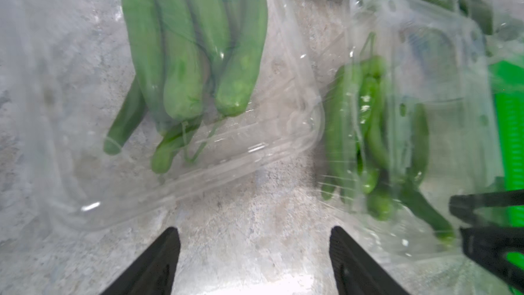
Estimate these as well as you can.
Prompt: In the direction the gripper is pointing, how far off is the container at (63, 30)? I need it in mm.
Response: The fingertips would come level with the container at (63, 30) after a forward move of 80 mm.

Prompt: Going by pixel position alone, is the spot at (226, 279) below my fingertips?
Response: Yes.

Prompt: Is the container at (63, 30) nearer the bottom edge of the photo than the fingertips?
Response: No.

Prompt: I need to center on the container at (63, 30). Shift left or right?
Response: With the gripper as reference, the container at (63, 30) sits to the left.

